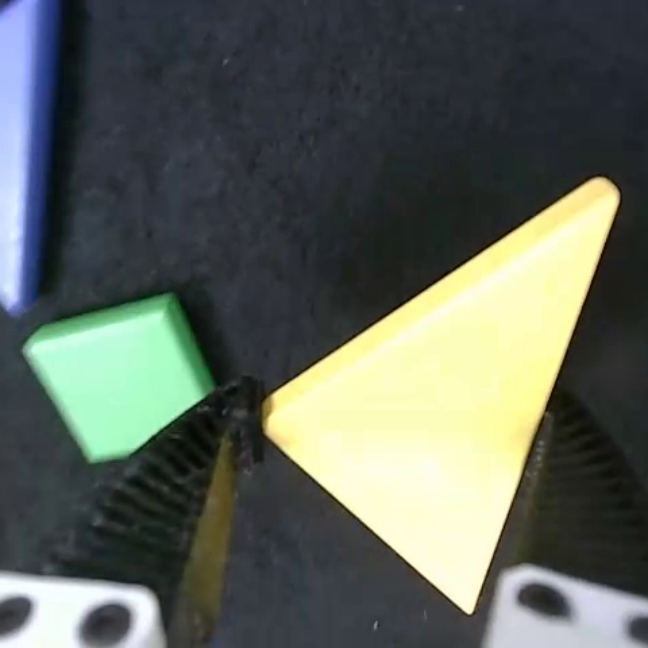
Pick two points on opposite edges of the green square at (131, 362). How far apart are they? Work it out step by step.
Actual size ≈ 3.6 cm
Opposite edges: (57, 407), (189, 328)
Apparent size = sqrt((189 - 57)^2 + (407 - 328)^2) = 154 px
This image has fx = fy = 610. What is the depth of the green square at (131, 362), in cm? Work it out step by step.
Depth = focal length * actual size / apparent size = 610 * 3.6 / 154 = 14.3 cm
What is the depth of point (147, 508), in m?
0.092
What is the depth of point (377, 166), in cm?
12.3
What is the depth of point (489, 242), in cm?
12.9
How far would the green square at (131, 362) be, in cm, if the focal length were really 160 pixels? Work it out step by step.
Depth = focal length * actual size / apparent size = 160 * 3.6 / 154 = 3.7 cm
